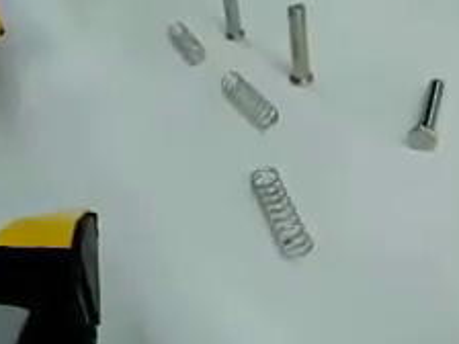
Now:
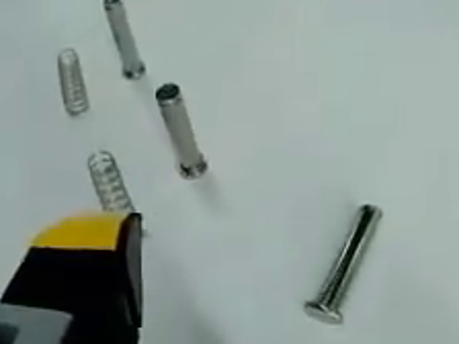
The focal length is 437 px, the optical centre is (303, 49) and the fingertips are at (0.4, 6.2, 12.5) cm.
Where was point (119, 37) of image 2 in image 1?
[228, 6]
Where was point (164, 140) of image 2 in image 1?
[275, 69]
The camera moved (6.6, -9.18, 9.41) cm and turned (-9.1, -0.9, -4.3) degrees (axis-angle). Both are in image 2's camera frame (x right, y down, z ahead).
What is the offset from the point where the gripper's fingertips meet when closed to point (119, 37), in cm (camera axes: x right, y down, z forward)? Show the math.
Match in image 1: (228, 6)
Lens distortion: too large to triangulate
Depth ≈ 25.4 cm
Right of the camera ≈ -11.4 cm
Down from the camera ≈ -0.7 cm
From the fingertips = (right, down, depth) − fingertips = (-11.4, -0.7, 25.4) − (0.4, 6.2, 12.5) = (-11.8, -6.9, 12.9) cm
Between the fingers? no
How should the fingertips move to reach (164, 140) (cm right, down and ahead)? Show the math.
Match in image 1: (275, 69)
Lens distortion: small
Without the rotation = (275, 69) rotated by (9.1, 0.9, 4.3) degrees = (283, -2)
Parallax in y = -2 − 140 = -142 px
Pixels from centre = -2 − 49 = -51 px
Depth = (focal length × move down − pixels from centre × move ahead) / parallax = (437 × (-9.18) − (-51) × 9.41) / (-142) = (-4011.66 − (-479.91)) / (-142) = -3531.75 / (-142) = 24.9 cm
Right of the camera ≈ -8.3 cm
Down from the camera ≈ 5.5 cm
From the fingertips = (right, down, depth) − fingertips = (-8.3, 5.5, 24.9) − (0.4, 6.2, 12.5) = (-8.7, -0.7, 12.4) cm
Between the fingers? no
